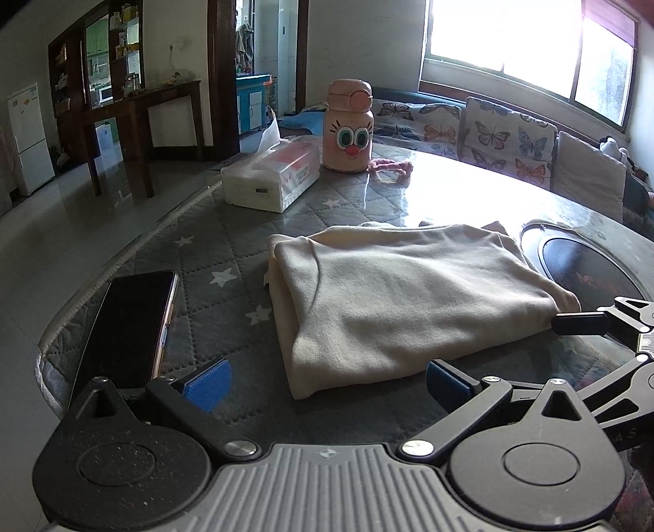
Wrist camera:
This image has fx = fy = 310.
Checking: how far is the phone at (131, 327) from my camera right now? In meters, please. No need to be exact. Approx. 0.21 meters.
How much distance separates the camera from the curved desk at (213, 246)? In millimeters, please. Approx. 308 millimeters.
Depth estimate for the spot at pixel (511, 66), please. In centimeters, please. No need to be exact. Approx. 176 centimeters.
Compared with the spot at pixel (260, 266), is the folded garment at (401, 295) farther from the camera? No.
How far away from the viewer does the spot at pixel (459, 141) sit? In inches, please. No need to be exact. Approx. 61 inches.
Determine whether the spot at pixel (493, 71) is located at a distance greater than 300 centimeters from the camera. No.
